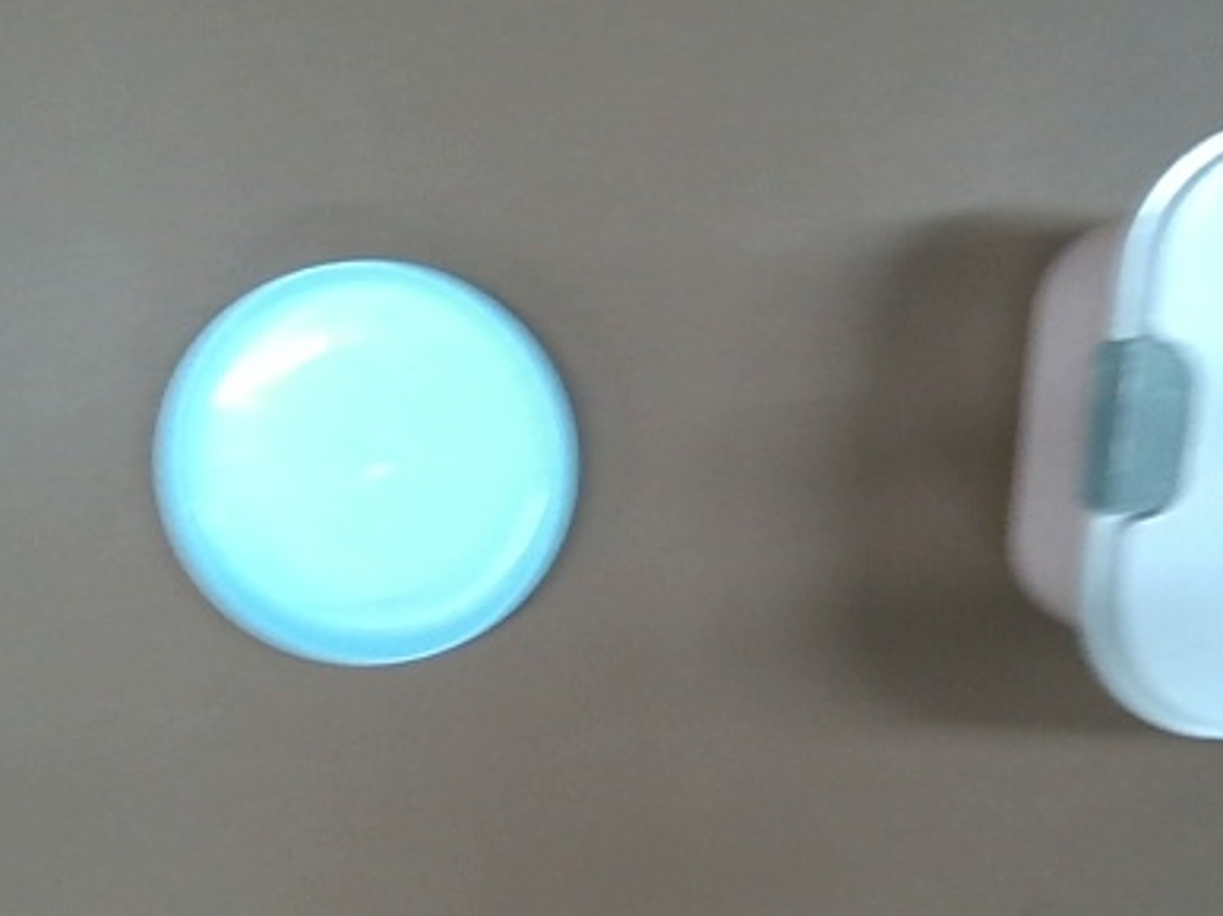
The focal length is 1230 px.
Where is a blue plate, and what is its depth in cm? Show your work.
Location: (365, 465)
Endpoints: (156, 464), (576, 464)
Span in pixels = 576 - 156 = 420 px
True span ≈ 19.2 cm
Distance = focal length × true span / span in pixels = 1230 × 19.2 / 420 = 56.2 cm
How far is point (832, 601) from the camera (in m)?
0.615
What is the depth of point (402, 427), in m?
0.573
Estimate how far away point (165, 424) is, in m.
0.556
